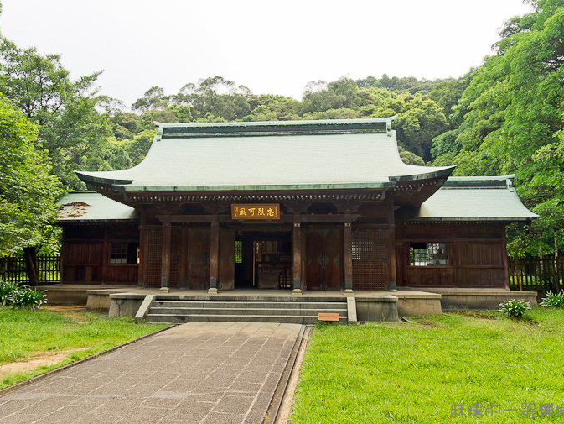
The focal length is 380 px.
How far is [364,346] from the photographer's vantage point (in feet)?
23.5

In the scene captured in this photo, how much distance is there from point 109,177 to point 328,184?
289 inches

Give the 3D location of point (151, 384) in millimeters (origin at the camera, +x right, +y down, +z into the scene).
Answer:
(-1735, 2279, 5050)

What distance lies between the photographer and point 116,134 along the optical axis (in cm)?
5423

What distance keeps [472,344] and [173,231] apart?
10.1 m

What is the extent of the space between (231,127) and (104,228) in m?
6.91

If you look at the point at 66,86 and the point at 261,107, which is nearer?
the point at 66,86

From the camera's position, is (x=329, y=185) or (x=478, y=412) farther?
(x=329, y=185)

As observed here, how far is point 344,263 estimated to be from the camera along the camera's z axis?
1209cm

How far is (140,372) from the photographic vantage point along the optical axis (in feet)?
18.4

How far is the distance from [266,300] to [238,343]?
3.67m

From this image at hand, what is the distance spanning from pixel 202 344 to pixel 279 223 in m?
5.94

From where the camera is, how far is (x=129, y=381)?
203 inches

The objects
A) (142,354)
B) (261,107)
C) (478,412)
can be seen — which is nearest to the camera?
(478,412)

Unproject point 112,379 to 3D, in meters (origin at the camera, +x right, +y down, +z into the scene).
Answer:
(-2.33, 2.31, 5.23)

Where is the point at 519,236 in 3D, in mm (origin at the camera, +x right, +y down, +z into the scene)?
(9808, 1003, 15963)

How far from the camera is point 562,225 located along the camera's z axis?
15957mm

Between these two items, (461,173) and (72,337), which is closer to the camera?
(72,337)

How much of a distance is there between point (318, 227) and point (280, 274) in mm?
3068

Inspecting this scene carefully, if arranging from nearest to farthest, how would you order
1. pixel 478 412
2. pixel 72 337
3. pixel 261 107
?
pixel 478 412 < pixel 72 337 < pixel 261 107

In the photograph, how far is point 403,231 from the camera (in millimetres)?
14850

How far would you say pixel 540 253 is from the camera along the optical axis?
15.4 metres

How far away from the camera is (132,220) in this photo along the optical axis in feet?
48.1
